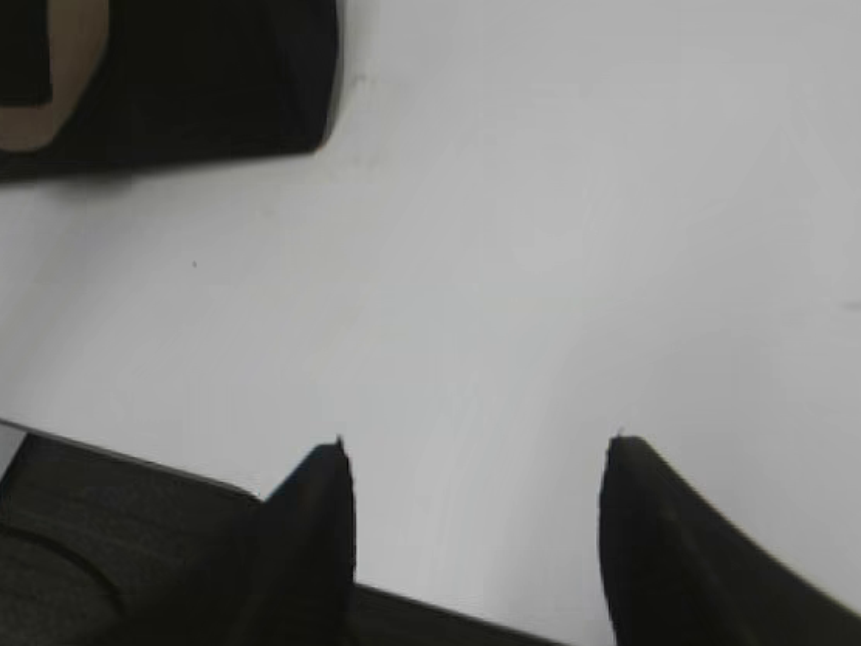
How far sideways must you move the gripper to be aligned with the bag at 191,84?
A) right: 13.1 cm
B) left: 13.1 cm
B
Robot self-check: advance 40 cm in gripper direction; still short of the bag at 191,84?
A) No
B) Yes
A
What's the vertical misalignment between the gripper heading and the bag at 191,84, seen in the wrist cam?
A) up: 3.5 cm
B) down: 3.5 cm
A
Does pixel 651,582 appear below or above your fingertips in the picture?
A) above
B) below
B
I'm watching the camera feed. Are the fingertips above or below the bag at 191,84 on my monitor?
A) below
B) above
A
